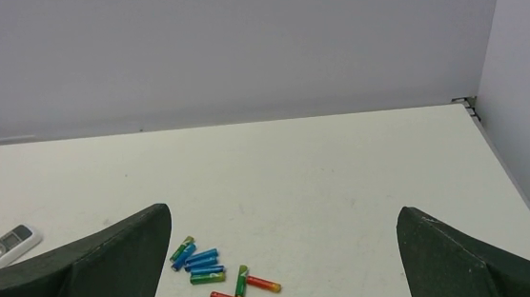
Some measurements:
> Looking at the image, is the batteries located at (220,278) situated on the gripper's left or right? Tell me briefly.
Left for the batteries located at (220,278).
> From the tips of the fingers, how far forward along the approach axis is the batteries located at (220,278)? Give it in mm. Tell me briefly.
Still 115 millimeters.
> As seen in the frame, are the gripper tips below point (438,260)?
No.
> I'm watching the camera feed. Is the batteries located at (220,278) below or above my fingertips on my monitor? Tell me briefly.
The batteries located at (220,278) appears below the fingertips in the picture.
